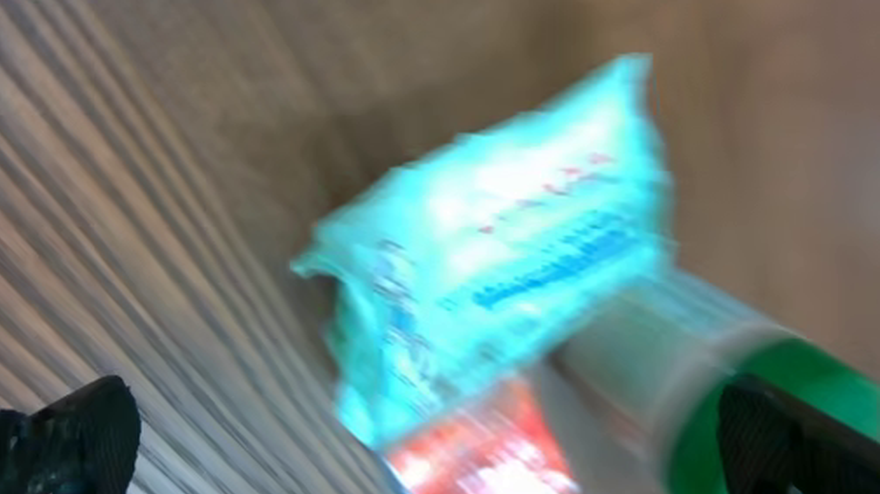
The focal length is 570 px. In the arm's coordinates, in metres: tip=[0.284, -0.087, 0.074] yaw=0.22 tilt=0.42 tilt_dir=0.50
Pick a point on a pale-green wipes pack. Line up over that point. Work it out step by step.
Pale-green wipes pack: pixel (505, 231)
Where the gripper would land: (335, 263)
Gap right in the picture ≈ 0.049 m
Gap up in the picture ≈ 0.003 m
Picture right, in the arm's axes = (cos(yaw), sin(yaw)) = (cos(0.22), sin(0.22)) = (0.976, 0.218)
Picture up, in the arm's axes = (-sin(yaw), cos(yaw)) = (-0.218, 0.976)
Move = gap right × picture right + gap up × picture up = 0.049 × (0.976, 0.218) + 0.003 × (-0.218, 0.976) = (0.047, 0.014) m
New position = tip + move = (0.284, -0.087) + (0.047, 0.014) = (0.331, -0.073) m
Length of the move = √(0.047² + 0.014²) = 0.049 m
Lined up to begin with (within 0.02 m)? 0.049 ≥ 0.02, so no
